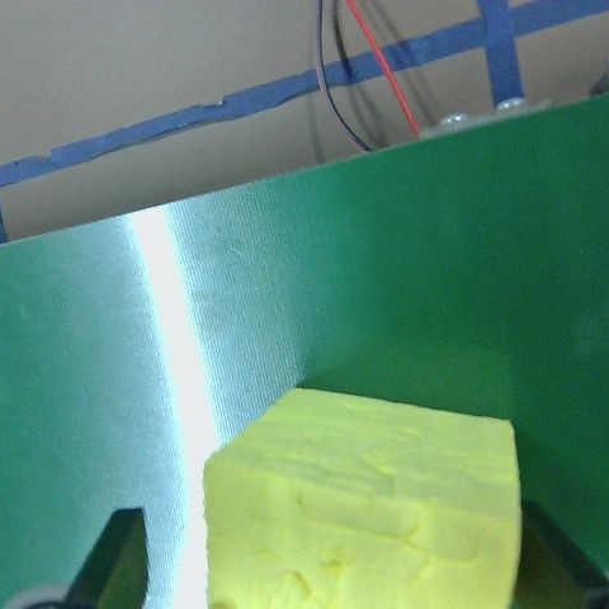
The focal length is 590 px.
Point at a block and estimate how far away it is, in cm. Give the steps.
Location: (378, 509)
Edge pixels: (204, 499), (520, 499)
Size in the image = 520 - 204 = 316 px
Real size ≈ 6.4 cm
Distance = focal length · real size / size in the image = 590 · 6.4 / 316 = 11.9 cm
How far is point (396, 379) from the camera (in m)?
0.163
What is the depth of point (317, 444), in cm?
13.6
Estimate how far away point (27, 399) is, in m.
0.209
